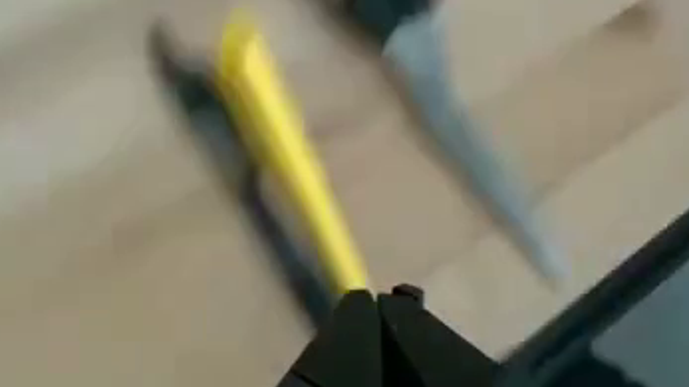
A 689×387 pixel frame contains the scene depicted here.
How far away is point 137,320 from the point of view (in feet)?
0.682

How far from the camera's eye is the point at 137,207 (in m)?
0.209

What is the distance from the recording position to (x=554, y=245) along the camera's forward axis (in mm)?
275

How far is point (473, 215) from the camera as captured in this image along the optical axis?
0.851 ft

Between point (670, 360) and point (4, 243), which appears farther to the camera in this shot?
point (670, 360)

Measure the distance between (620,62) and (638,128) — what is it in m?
0.030

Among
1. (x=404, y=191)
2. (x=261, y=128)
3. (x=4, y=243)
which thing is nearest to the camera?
(x=4, y=243)

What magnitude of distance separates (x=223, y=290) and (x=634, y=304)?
0.187 metres

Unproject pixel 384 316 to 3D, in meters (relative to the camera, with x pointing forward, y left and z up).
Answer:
(0.095, -0.006, -0.018)

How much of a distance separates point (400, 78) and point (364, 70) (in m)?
0.015

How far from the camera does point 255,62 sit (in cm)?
21.8

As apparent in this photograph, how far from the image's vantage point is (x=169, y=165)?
21.3 centimetres

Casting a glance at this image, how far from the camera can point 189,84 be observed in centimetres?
21.6

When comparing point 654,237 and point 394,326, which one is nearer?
point 394,326

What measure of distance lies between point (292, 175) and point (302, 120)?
2.3 centimetres

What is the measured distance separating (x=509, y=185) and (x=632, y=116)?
2.93 inches

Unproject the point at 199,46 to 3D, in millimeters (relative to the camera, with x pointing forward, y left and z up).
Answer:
(218, 50, 50)

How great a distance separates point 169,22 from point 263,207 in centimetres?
7.0

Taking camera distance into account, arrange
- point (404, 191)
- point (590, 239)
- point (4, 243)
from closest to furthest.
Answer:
point (4, 243)
point (404, 191)
point (590, 239)

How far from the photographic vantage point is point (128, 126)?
0.682 ft

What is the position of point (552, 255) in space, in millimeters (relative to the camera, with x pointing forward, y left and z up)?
(275, -87, -26)

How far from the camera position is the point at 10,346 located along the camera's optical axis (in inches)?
7.59

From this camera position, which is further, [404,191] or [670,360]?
[670,360]
